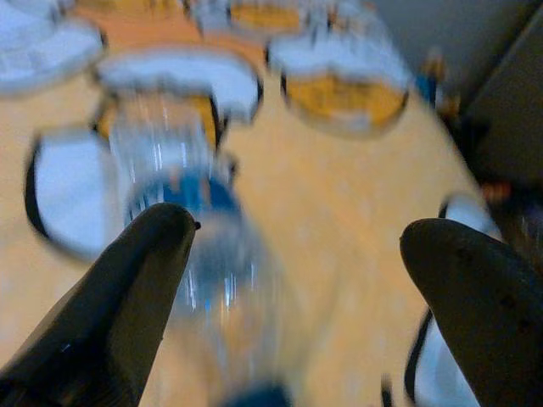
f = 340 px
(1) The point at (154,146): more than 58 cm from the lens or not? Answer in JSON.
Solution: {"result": false}
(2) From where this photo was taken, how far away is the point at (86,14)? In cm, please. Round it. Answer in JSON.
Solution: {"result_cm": 40}
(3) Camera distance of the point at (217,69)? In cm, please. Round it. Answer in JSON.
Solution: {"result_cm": 36}
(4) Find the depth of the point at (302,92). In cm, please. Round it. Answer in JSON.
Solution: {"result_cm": 36}
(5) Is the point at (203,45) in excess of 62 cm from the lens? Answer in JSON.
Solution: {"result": false}
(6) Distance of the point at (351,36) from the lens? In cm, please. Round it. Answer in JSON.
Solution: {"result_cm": 50}
